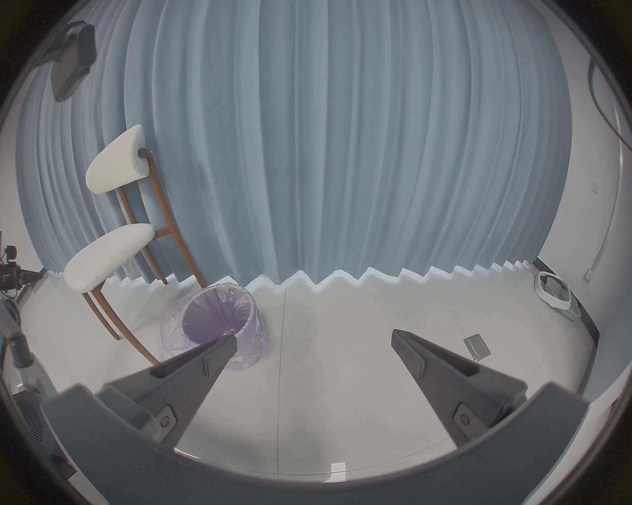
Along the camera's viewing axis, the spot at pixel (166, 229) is 20.9 in out.
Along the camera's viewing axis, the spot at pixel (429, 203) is 23.8 in out.
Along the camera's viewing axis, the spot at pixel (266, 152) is 19.0 in out.
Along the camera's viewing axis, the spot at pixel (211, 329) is 18.4 in out.
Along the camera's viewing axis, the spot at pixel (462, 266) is 31.3 in out.
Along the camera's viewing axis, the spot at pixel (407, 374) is 17.7 in out.
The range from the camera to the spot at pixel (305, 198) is 24.9 in.
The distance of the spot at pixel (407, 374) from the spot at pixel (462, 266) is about 28.7 in.
